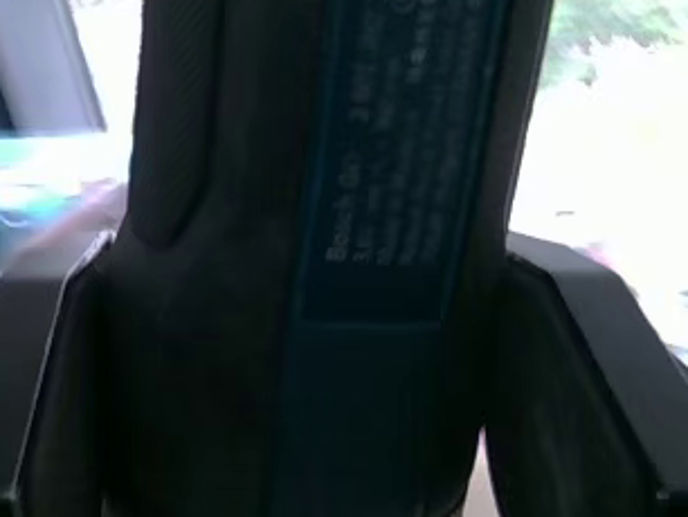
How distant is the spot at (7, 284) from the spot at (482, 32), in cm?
4.3 centimetres
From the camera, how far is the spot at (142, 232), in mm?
73 millimetres
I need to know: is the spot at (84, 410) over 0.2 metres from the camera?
no
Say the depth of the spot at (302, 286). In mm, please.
71 millimetres
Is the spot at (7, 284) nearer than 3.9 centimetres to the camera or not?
no
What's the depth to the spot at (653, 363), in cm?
7.0 centimetres
